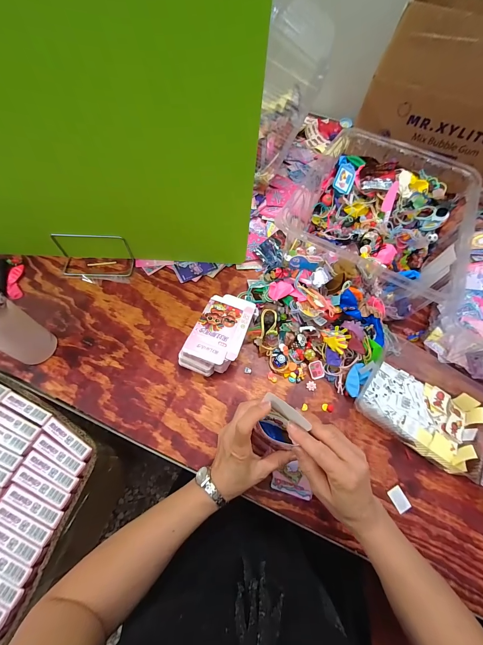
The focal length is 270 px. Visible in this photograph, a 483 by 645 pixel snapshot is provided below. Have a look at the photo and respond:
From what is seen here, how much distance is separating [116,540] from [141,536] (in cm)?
2.9

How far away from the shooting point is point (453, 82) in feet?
2.08

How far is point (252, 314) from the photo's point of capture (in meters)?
0.51

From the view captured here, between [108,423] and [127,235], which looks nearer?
[108,423]

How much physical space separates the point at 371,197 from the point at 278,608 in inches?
28.56

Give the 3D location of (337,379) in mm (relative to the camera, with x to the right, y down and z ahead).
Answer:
(181, 109, 505)

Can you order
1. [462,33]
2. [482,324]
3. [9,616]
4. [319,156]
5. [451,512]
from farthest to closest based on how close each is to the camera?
1. [319,156]
2. [462,33]
3. [482,324]
4. [451,512]
5. [9,616]

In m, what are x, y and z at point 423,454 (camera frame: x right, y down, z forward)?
(0.302, 0.219, 0.442)

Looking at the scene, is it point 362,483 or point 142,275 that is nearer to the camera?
point 362,483

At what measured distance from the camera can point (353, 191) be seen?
646 millimetres

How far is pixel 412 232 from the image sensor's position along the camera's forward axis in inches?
23.70

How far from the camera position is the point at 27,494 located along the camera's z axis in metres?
0.39

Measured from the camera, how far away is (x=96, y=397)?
47.4cm

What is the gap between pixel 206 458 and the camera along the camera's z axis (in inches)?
17.30

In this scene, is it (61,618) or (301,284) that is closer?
(61,618)

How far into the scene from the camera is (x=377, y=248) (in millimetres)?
589

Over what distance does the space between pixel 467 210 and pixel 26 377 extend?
0.94 metres

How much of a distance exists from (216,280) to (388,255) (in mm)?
386

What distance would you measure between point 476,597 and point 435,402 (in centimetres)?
26.3

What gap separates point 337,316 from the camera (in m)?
0.53

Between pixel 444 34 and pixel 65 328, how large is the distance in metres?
1.01

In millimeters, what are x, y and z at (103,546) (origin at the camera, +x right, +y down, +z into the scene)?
(-164, 265, 316)

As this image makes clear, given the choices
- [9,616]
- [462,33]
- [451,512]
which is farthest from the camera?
[462,33]
